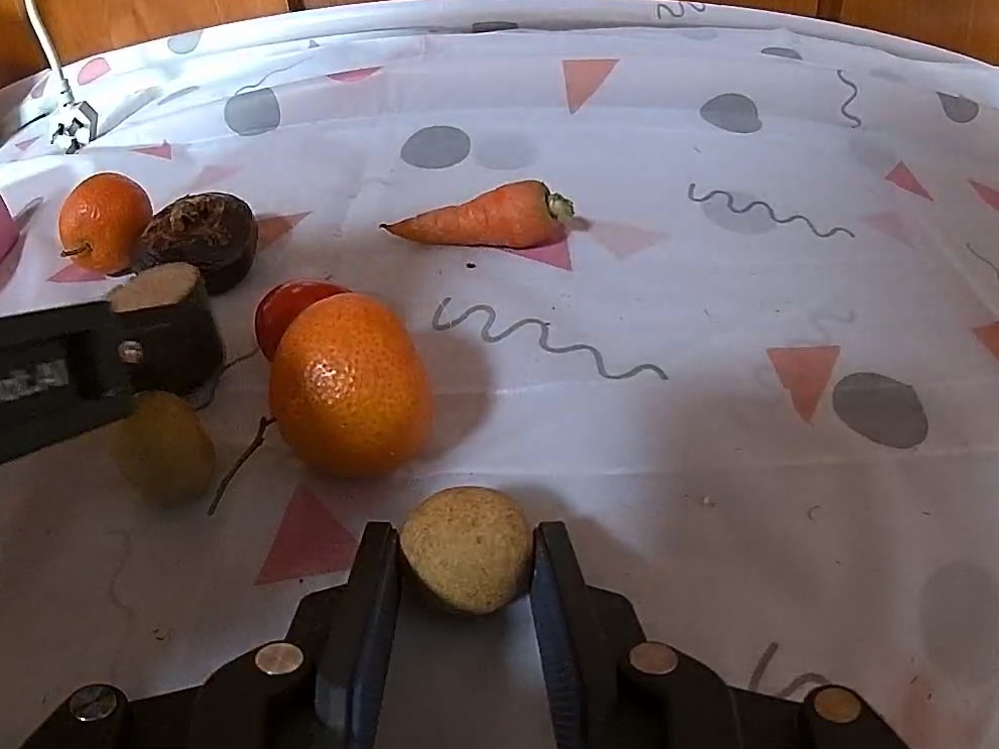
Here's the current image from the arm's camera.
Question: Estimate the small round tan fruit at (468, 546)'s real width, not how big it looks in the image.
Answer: About 23 mm.

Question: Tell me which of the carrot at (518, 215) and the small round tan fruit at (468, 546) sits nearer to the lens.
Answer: The small round tan fruit is nearer.

